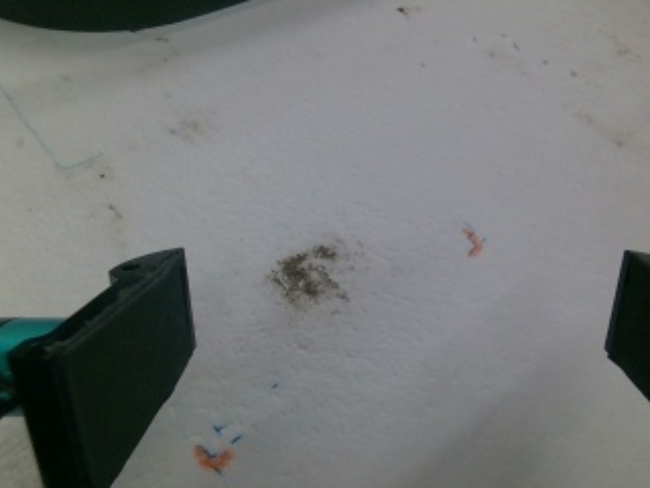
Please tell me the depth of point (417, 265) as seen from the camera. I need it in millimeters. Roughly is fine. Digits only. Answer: 140
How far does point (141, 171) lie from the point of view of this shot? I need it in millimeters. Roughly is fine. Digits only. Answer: 153
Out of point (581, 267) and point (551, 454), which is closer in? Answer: point (551, 454)
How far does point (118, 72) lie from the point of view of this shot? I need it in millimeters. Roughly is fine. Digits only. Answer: 179
